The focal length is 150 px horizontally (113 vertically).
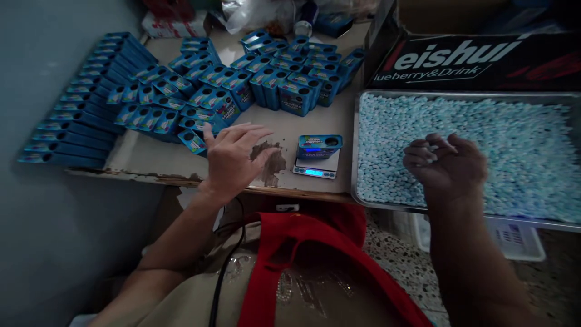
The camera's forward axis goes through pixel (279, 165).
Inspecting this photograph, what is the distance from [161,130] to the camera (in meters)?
0.32

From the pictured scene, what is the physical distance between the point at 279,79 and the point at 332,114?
0.18m

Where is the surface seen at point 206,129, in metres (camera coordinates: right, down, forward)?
(-0.117, -0.078, 0.234)

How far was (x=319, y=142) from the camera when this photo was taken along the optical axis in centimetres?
27.1

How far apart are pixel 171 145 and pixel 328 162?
17.17 inches

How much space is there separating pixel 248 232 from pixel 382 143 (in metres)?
0.42

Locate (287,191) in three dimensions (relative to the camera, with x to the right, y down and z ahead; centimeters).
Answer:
(2.1, 8.2, 34.7)

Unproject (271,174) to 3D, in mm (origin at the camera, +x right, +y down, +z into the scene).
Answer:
(-20, 30, 367)

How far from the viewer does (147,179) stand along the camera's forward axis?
386 mm

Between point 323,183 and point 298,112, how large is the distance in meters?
0.26

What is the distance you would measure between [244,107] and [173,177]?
324 millimetres

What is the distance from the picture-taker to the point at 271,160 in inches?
14.90

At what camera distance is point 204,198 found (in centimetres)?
21.4

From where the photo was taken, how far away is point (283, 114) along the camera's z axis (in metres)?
0.41

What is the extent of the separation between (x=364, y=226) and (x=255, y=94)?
0.55m

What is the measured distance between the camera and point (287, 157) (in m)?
0.38

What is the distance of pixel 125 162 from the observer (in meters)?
0.42

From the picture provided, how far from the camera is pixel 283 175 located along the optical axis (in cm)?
36.5
